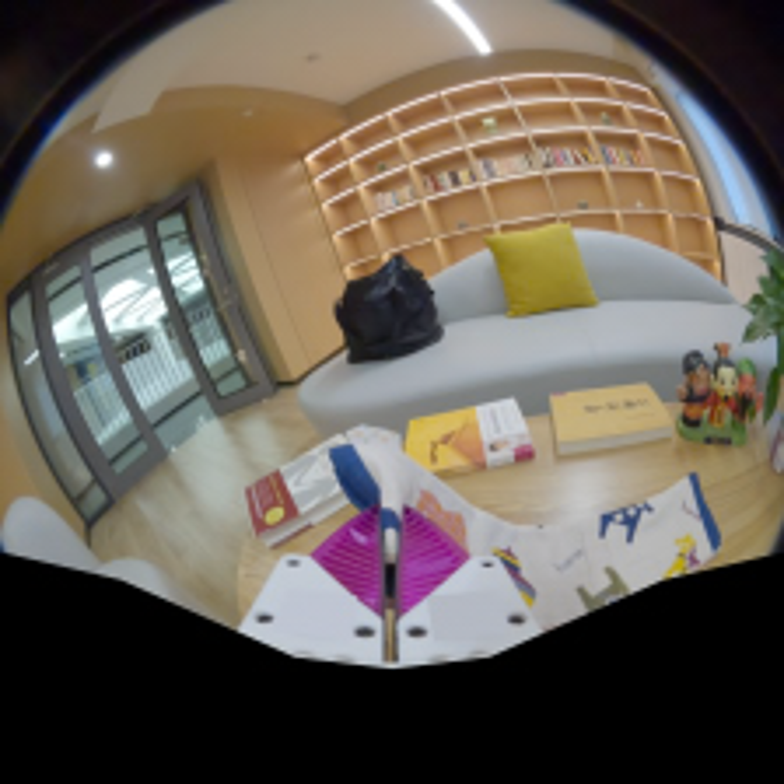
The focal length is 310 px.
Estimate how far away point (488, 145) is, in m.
1.817
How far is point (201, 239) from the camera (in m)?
1.943
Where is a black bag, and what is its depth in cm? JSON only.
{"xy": [386, 313], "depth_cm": 103.4}
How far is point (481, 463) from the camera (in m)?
0.423
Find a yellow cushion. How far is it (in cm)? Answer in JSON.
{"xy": [540, 271], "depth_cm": 106.3}
